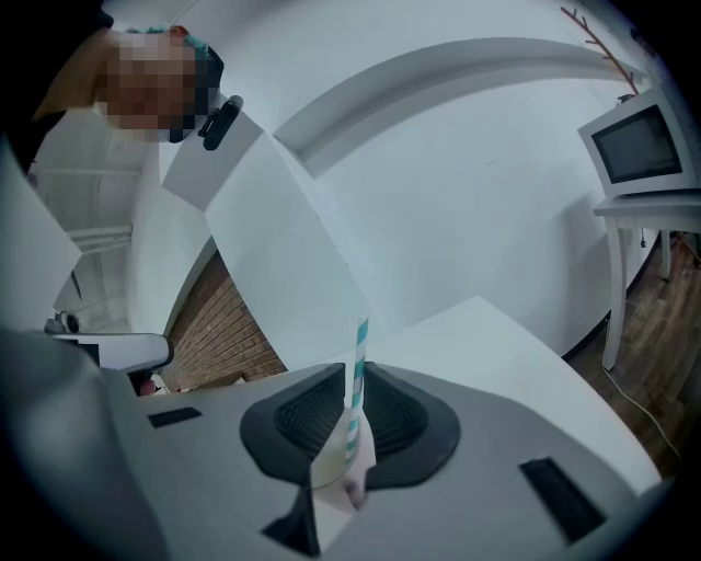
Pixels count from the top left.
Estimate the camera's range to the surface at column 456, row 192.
44.6 cm
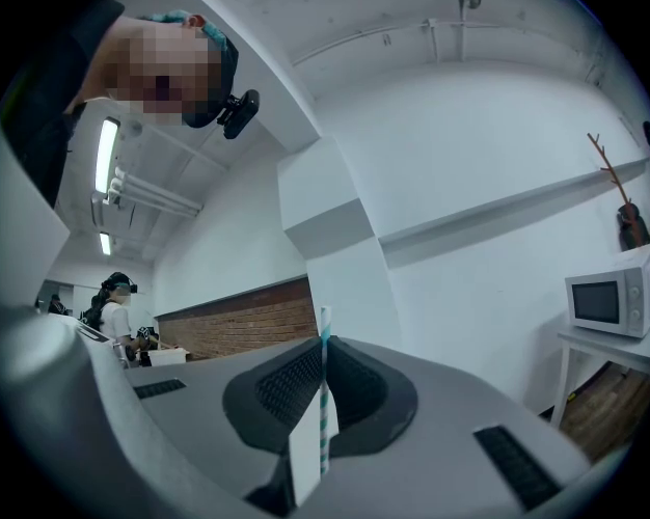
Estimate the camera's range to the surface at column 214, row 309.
150.5 cm
